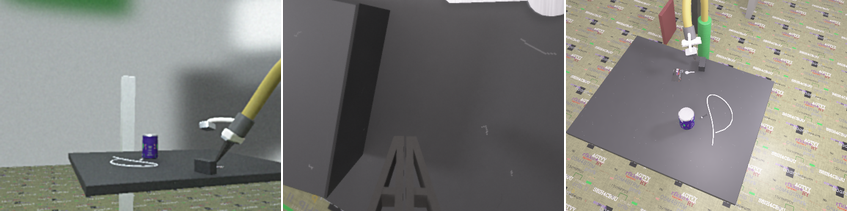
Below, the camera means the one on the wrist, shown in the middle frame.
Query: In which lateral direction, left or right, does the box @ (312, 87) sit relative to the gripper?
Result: Hmm, left.
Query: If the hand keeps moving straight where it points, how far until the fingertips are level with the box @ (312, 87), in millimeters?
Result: Roughly 6 millimeters.
